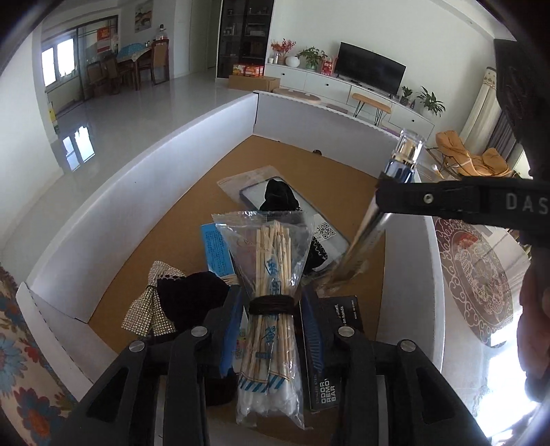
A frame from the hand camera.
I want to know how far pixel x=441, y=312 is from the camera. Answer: about 11.3 cm
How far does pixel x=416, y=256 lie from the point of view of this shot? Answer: about 17.4 cm
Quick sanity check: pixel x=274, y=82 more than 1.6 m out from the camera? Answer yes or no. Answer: yes
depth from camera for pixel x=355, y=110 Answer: about 218.5 cm
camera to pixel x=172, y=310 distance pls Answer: about 12.5 cm
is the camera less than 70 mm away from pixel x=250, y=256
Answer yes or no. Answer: no
